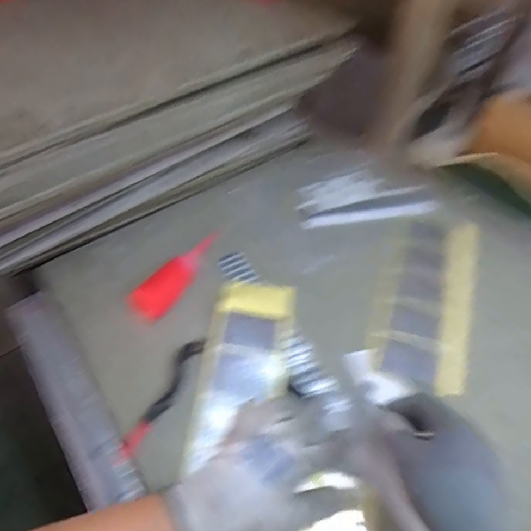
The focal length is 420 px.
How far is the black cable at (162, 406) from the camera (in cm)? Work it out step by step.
Edge pixels: (198, 339), (125, 458)
True span ≈ 15.7 cm
Span in the image = sqrt((198 - 125)^2 + (458 - 339)^2) = 140 px
Depth = focal length * true span / span in the image = 420 * 15.7 / 140 = 47.1 cm
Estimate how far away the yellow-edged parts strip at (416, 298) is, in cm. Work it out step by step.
Edge pixels: (463, 221), (445, 396)
True span ≈ 23.0 cm
Span in the image = sqrt((463 - 445)^2 + (396 - 221)^2) = 176 px
Depth = focal length * true span / span in the image = 420 * 23.0 / 176 = 54.9 cm
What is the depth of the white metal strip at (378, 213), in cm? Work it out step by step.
Edge pixels: (302, 222), (437, 205)
True span ≈ 21.6 cm
Span in the image = sqrt((437 - 302)^2 + (222 - 205)^2) = 136 px
Depth = focal length * true span / span in the image = 420 * 21.6 / 136 = 66.7 cm
